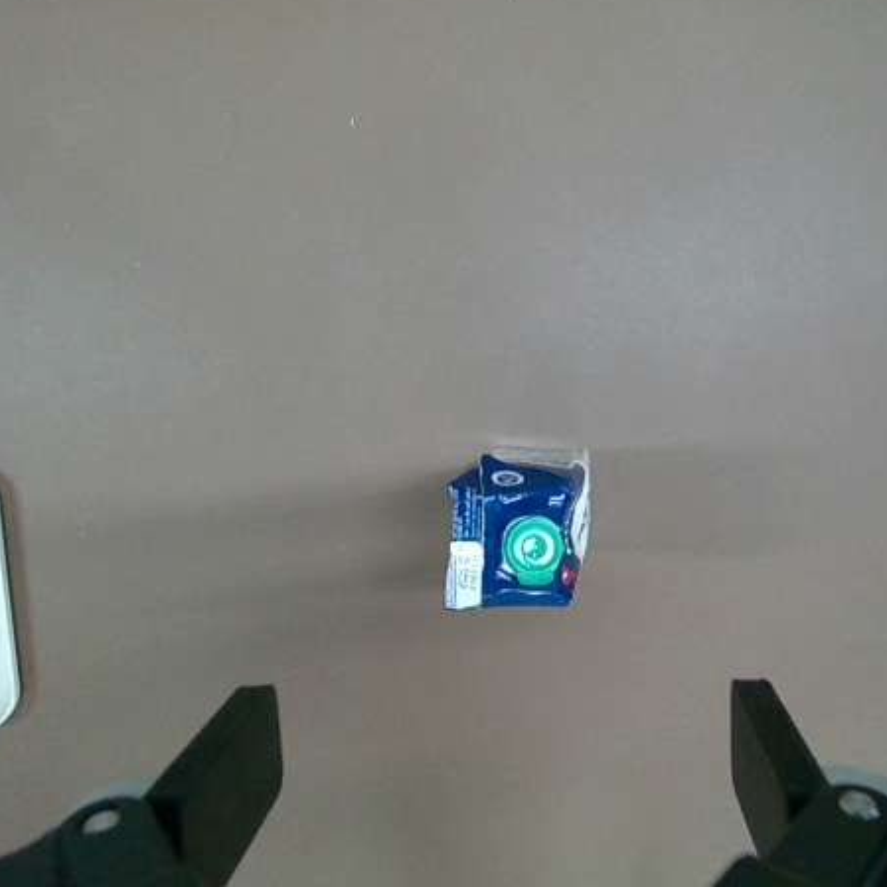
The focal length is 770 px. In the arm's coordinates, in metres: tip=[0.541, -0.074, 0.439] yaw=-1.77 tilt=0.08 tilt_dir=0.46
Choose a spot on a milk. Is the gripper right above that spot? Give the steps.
Milk: pixel (520, 554)
Going straight down, the gripper lands at: (553, 500)
Gap right in the picture ≈ -0.018 m
Gap up in the picture ≈ -0.027 m
Picture right, in the arm's axes = (cos(yaw), sin(yaw)) = (cos(-1.77), sin(-1.77)) = (-0.198, -0.980)
Picture up, in the arm's axes = (-sin(yaw), cos(yaw)) = (0.980, -0.198)
Move = gap right × picture right + gap up × picture up = -0.018 × (-0.198, -0.980) + (-0.027) × (0.980, -0.198) = (-0.023, 0.023) m
Target = tip + move = (0.541, -0.074) + (-0.023, 0.023) = (0.518, -0.051) m
Distance to move = √((-0.023)² + 0.023²) = 0.033 m
Lined up (within 0.02 m)? 0.033 ≥ 0.02, so no
